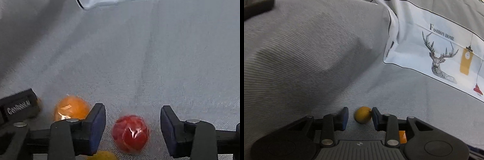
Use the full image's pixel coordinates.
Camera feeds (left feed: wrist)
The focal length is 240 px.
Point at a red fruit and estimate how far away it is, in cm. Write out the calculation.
Pixel: (130, 135)
Edge pixels: (111, 134), (149, 134)
Apparent span = 149 - 111 = 38 px
Real span: about 3.1 cm
Depth = focal length * real span / apparent span = 240 * 3.1 / 38 = 19.6 cm
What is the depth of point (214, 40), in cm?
27.2
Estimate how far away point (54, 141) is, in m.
0.08
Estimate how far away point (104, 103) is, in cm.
24.1
